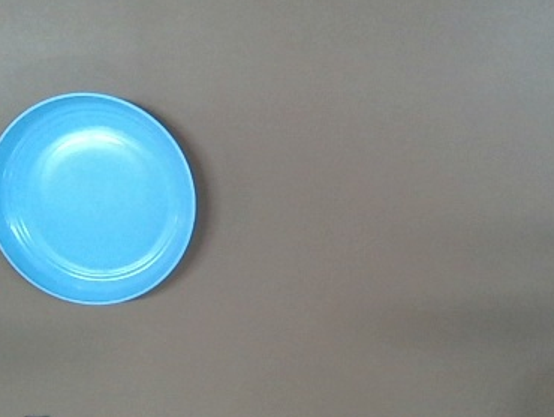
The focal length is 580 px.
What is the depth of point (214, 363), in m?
0.592
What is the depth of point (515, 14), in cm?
51.8
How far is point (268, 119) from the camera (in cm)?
54.3
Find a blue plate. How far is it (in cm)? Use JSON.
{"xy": [90, 191], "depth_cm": 55.6}
